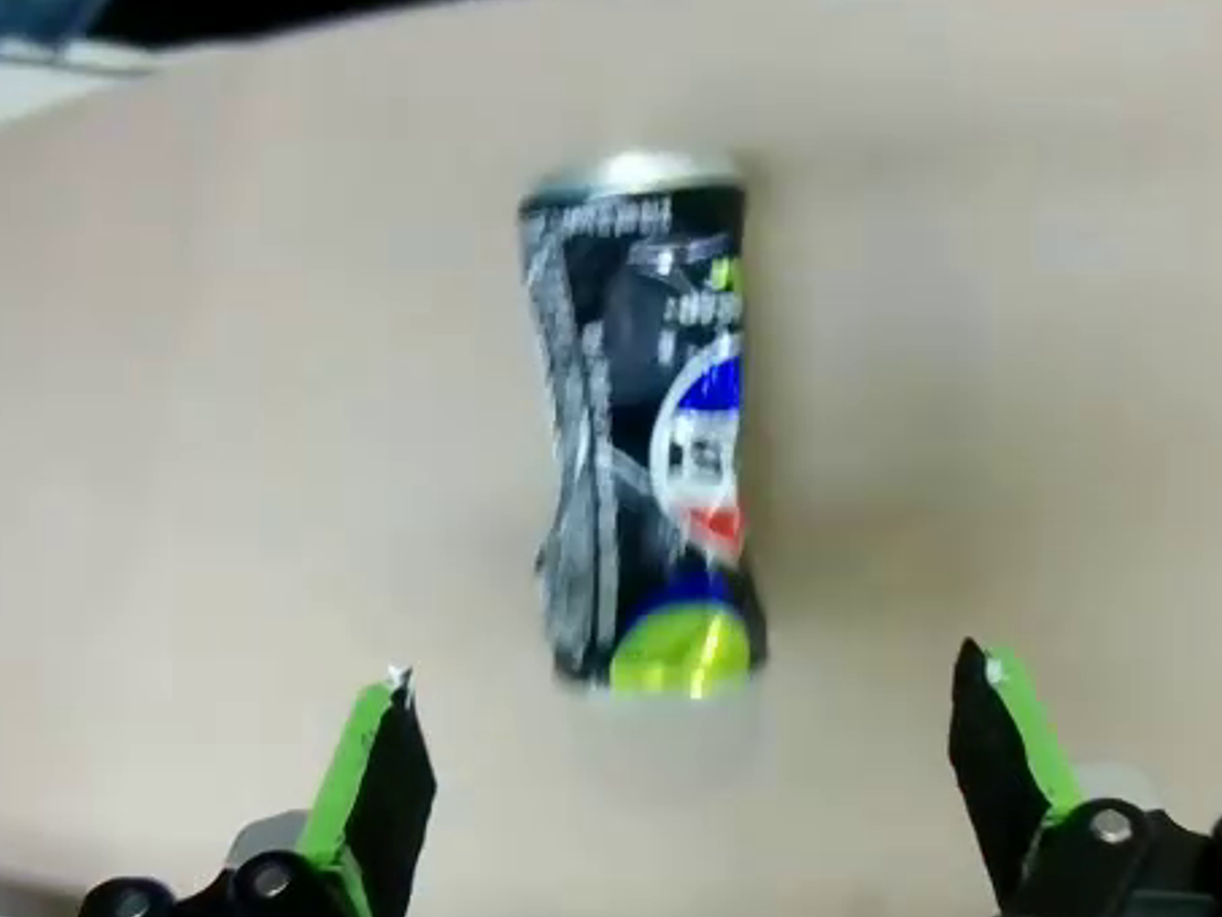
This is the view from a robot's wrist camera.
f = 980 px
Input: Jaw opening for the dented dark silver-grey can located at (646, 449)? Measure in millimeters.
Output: approximately 39 millimeters
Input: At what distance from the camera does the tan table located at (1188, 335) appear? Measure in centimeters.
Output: approximately 21.7 centimeters
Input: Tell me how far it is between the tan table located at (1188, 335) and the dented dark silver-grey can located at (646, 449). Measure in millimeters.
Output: approximately 138 millimeters
